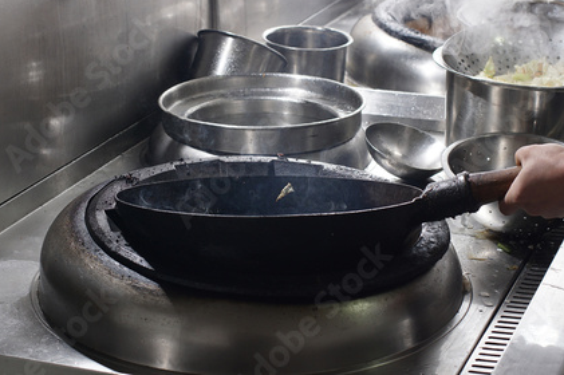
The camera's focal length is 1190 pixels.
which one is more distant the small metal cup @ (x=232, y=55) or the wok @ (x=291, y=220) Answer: That's the small metal cup.
